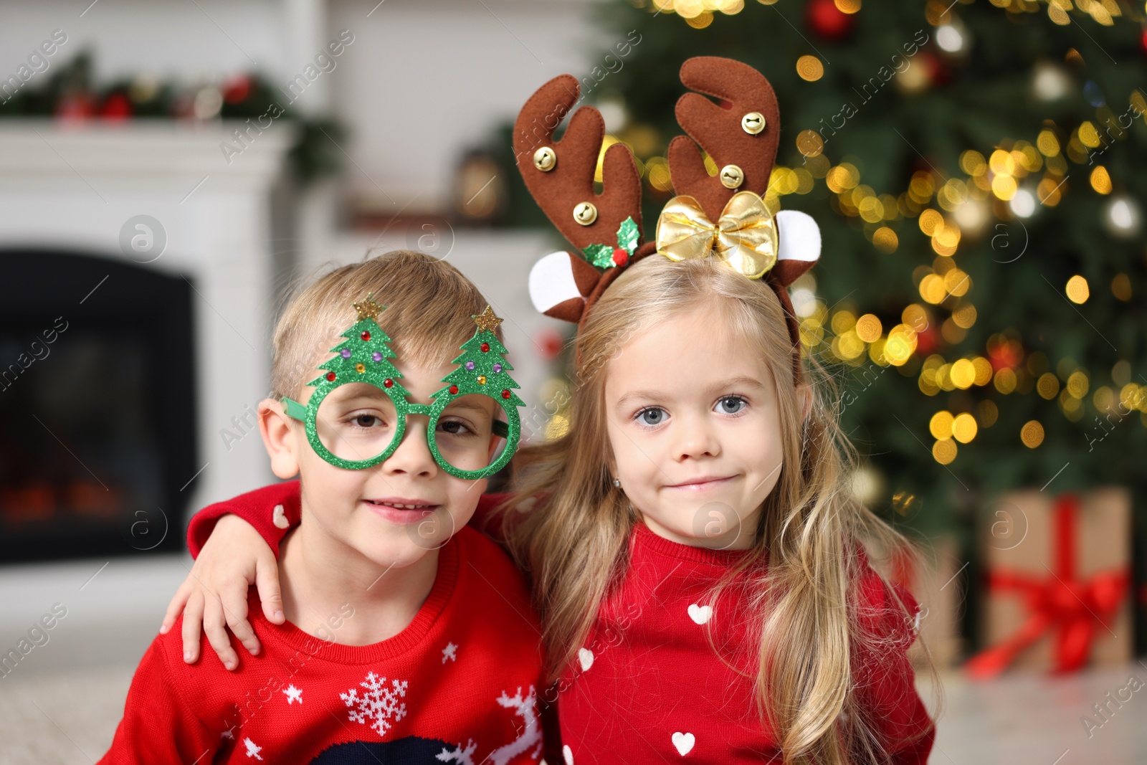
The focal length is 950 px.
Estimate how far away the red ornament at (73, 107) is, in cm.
258.4
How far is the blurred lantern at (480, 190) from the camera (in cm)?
299.4
